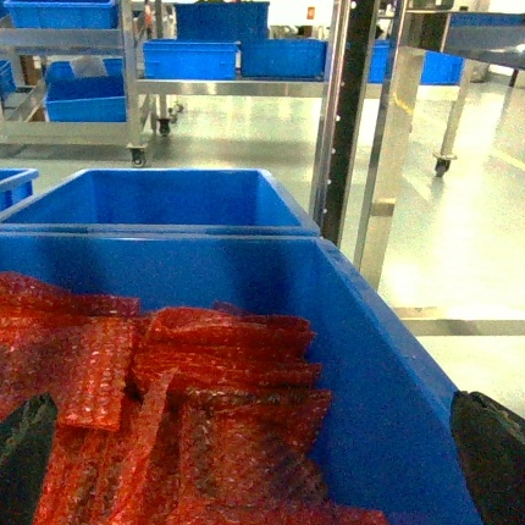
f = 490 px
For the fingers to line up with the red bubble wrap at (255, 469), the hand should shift 2 cm to the right.
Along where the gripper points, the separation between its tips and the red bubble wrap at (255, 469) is 15 cm.
